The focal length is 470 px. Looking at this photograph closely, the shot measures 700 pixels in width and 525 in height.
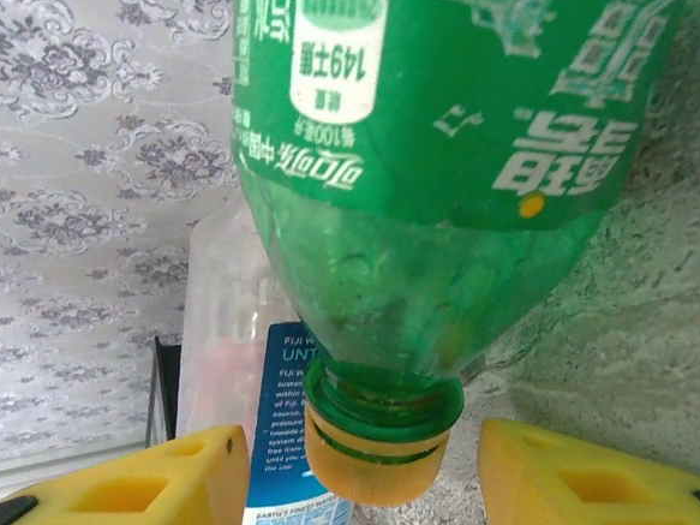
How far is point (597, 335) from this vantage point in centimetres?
8.3

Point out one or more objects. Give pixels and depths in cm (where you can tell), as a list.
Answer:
- clear bottle [225,315]
- green bottle [429,218]: 5.3 cm

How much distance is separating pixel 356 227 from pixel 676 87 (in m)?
0.056

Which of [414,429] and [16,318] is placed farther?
[16,318]

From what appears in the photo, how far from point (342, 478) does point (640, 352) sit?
5.7 cm

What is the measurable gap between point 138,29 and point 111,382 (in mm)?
405

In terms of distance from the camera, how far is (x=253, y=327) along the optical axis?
0.113 m

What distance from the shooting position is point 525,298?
6.5 centimetres

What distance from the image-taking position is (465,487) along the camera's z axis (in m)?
0.116

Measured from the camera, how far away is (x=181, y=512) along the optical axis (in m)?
0.062

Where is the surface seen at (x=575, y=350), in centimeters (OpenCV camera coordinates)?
(4.3, 1.7, 8.7)

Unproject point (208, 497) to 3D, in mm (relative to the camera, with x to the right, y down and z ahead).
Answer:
(-22, 36, 72)

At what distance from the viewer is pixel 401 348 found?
68 mm

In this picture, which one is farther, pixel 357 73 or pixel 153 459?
pixel 153 459

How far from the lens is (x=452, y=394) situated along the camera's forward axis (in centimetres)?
8.8

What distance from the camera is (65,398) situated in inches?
19.77

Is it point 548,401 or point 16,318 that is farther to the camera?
point 16,318

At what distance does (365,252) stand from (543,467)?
0.043 m
